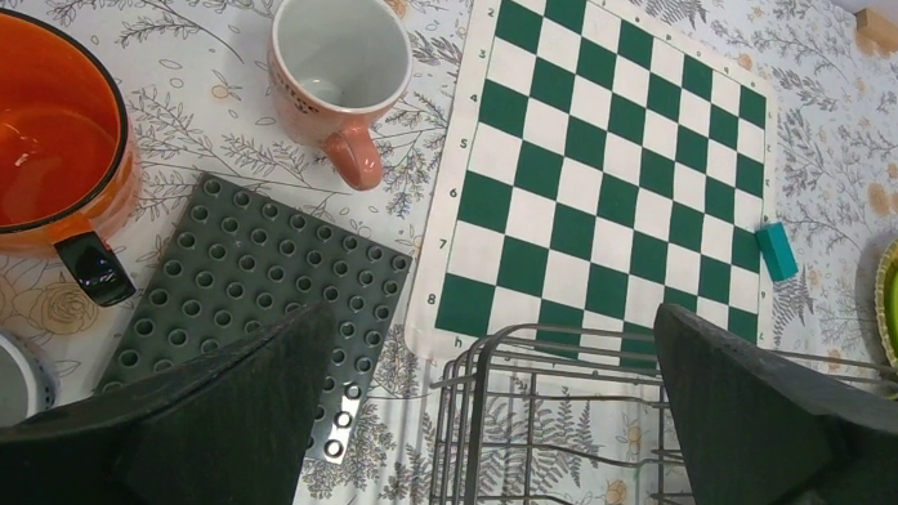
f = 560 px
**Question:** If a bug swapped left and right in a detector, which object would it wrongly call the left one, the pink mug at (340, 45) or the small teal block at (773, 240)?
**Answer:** the small teal block

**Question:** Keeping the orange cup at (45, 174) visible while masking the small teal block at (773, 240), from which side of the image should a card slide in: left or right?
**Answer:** right

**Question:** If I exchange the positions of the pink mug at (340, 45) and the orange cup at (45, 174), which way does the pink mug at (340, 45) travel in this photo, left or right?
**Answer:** left

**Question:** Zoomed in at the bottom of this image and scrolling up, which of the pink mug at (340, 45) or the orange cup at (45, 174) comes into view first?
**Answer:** the orange cup

